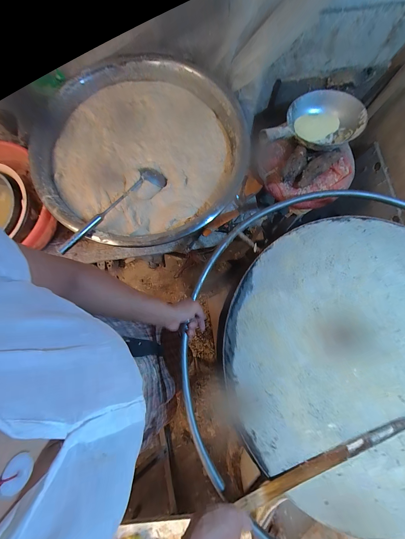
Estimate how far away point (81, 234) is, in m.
0.58
